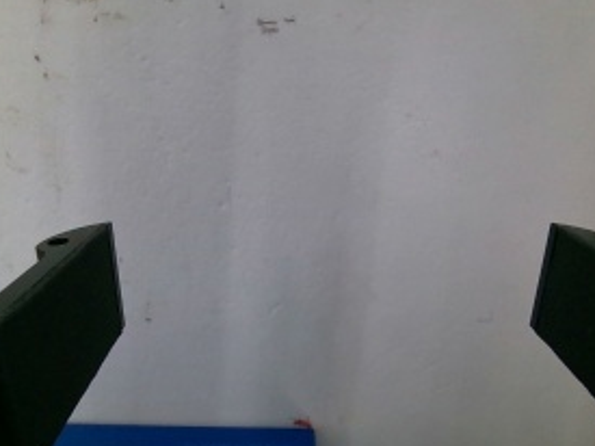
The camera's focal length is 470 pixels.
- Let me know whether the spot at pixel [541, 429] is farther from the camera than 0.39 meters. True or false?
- false
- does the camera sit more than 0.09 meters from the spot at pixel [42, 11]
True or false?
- true
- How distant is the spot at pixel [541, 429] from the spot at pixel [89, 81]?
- 0.271 meters
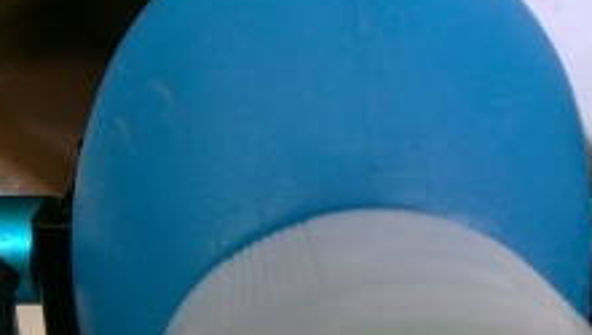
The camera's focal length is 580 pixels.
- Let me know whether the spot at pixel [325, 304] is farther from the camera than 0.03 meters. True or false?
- true
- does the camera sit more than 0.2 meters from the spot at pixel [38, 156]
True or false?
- false
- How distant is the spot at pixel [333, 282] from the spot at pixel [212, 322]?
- 0.014 meters
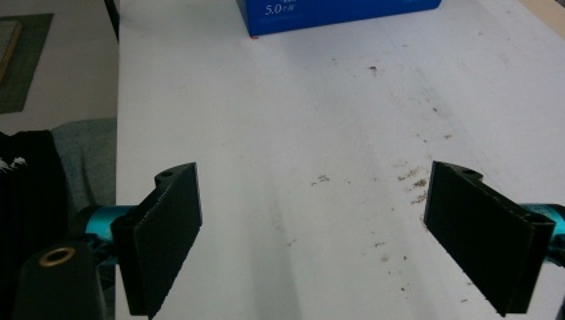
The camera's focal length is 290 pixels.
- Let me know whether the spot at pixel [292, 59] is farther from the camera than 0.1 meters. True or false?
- true
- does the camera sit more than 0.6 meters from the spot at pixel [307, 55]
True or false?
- false
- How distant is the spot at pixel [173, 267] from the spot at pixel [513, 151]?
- 0.300 meters
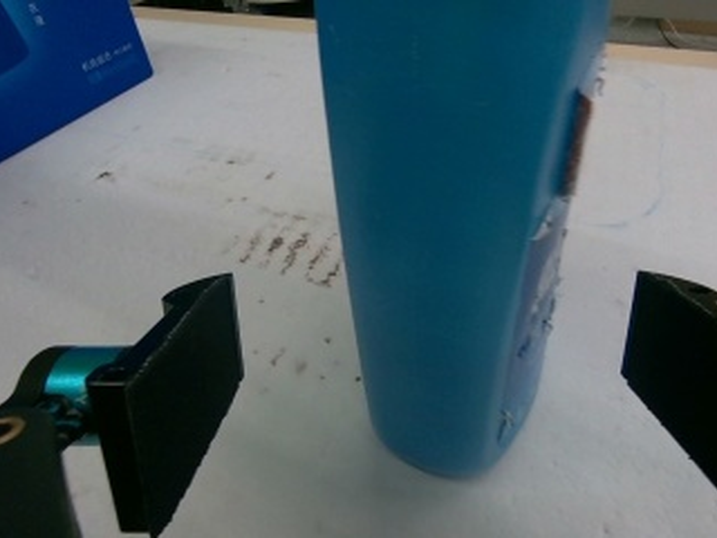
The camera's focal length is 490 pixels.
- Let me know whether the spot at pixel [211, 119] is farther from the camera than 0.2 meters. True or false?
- true
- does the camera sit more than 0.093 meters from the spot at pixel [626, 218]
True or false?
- true
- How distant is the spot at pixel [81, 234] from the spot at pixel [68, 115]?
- 0.144 meters
